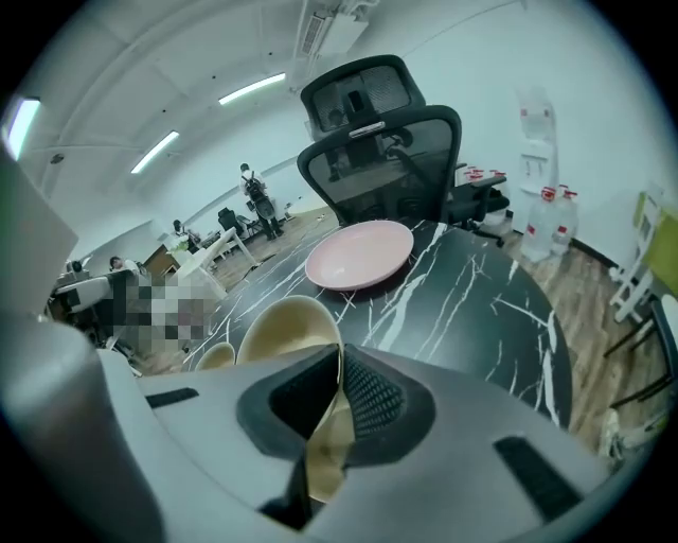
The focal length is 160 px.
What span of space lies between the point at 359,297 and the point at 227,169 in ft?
15.341

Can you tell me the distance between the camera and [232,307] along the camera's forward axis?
41.6cm

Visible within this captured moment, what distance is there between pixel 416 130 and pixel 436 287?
1.318 ft

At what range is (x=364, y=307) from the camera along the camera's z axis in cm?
25.9

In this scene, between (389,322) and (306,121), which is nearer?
(389,322)

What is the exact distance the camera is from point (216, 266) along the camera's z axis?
11.981 ft

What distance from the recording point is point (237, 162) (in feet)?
10.152

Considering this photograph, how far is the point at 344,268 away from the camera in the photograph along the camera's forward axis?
353mm

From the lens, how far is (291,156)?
347.6cm

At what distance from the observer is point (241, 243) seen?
6.608 ft

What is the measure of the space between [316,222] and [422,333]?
317.9 cm

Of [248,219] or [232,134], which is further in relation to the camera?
[248,219]

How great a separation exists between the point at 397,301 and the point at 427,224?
10.21 inches

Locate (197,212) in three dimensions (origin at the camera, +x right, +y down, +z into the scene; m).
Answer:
(-3.815, -1.483, 3.295)

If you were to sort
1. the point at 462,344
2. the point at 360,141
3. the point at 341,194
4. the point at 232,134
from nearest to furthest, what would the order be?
the point at 462,344, the point at 360,141, the point at 341,194, the point at 232,134

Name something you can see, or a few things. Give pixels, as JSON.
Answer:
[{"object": "held bowl", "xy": [321, 473]}]

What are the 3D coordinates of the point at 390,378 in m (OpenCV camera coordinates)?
(0.023, 0.052, 0.066)

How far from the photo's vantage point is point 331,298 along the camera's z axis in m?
0.305
